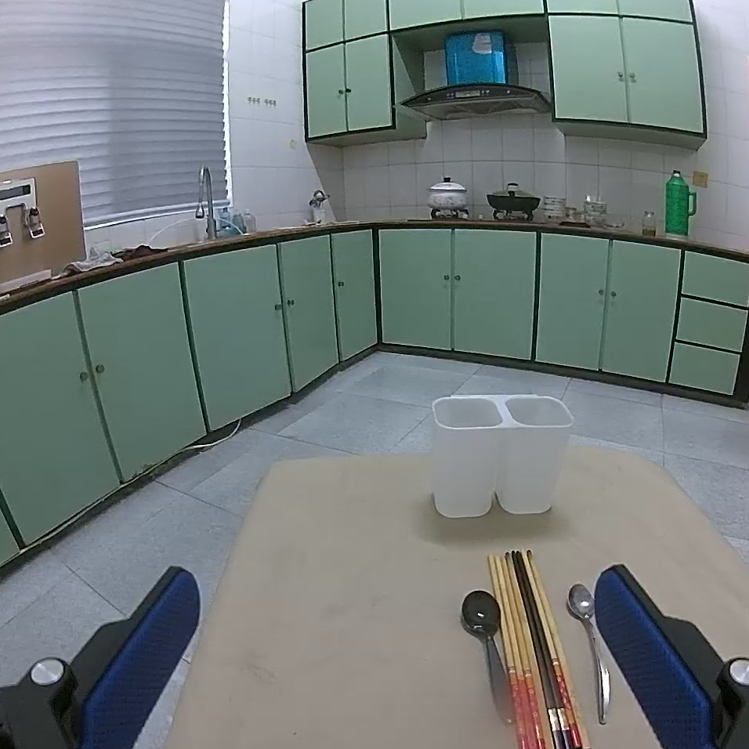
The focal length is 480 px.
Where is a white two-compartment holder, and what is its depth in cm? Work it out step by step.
Location: (501, 447)
Opposite edges: (432, 456), (562, 456)
Apparent span = 562 − 432 = 130 px
Physical span ≈ 13.9 cm
Distance = focal length × physical span / apparent span = 480 × 13.9 / 130 = 51.3 cm
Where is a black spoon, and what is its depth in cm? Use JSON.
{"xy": [479, 613], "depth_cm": 39.4}
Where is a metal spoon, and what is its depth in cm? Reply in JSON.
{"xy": [580, 599], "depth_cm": 39.9}
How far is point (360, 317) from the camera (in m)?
2.588
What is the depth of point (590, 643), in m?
0.358
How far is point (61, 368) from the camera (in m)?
1.163
